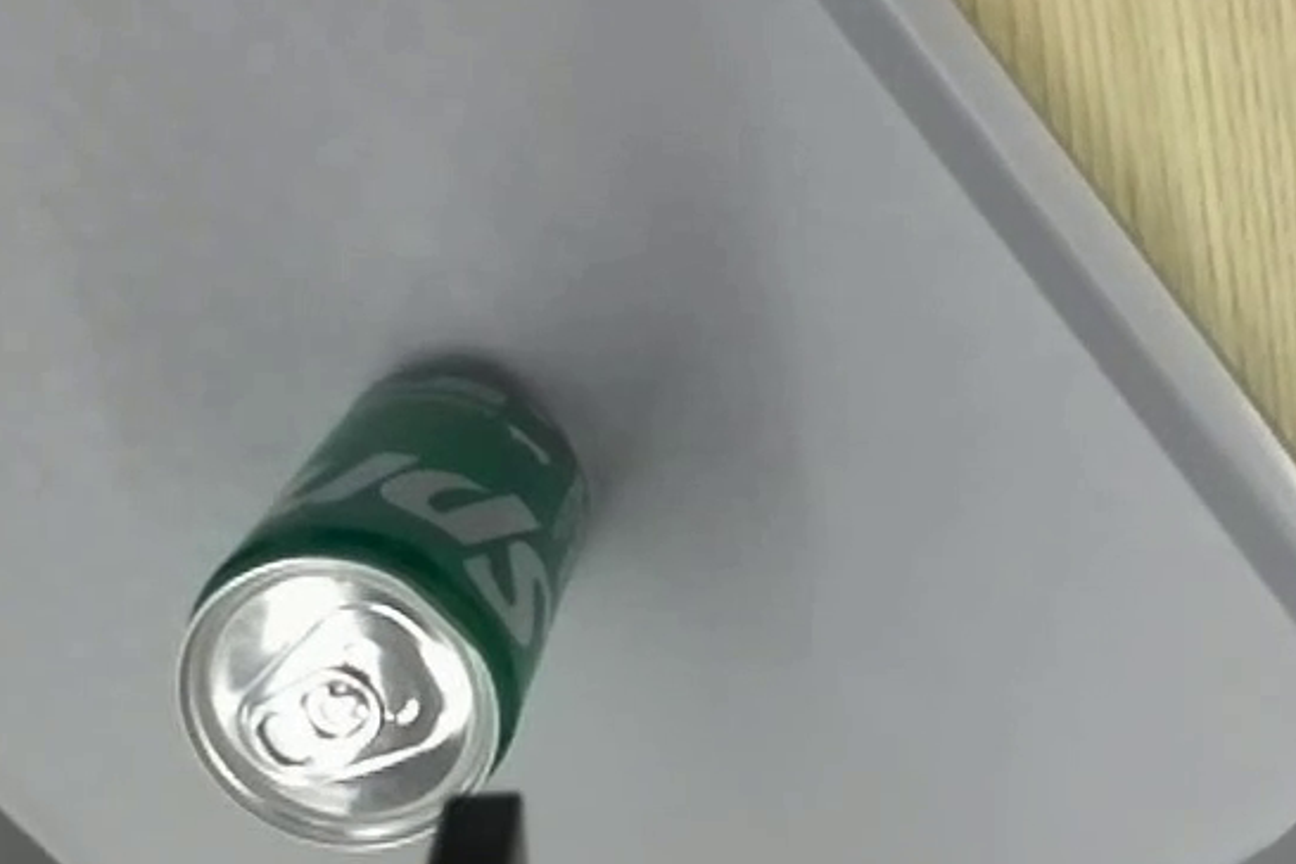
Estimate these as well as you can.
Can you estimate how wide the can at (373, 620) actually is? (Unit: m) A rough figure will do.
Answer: It measures about 0.05 metres.
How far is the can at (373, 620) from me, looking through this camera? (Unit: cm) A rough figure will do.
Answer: I'd estimate 28 centimetres.
